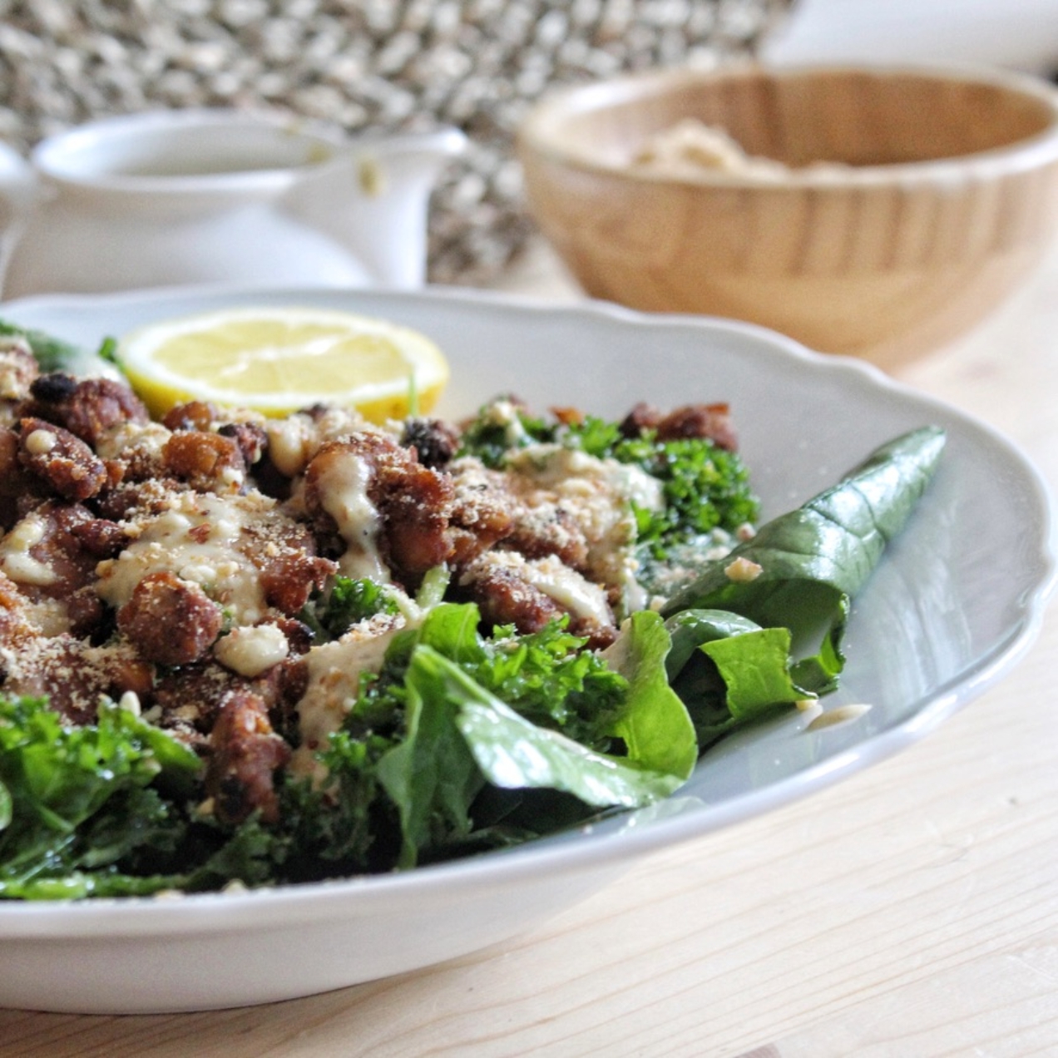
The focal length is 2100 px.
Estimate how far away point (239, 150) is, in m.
0.486
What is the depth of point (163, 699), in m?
0.299
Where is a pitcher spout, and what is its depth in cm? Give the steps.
Position in the image: (380, 202)
Edge pixels: (344, 249), (443, 128)
Apparent size = sqrt((443 - 344)^2 + (249 - 128)^2) = 156 px
Actual size ≈ 3.5 cm
Depth = focal length * actual size / apparent size = 2100 * 3.5 / 156 = 47.1 cm
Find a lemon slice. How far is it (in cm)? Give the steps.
Position in the image: (284, 363)
Edge pixels: (116, 353), (446, 369)
Apparent size = sqrt((446 - 116)^2 + (369 - 353)^2) = 330 px
Actual size ≈ 6.3 cm
Depth = focal length * actual size / apparent size = 2100 * 6.3 / 330 = 40.1 cm
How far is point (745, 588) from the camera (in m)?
0.323
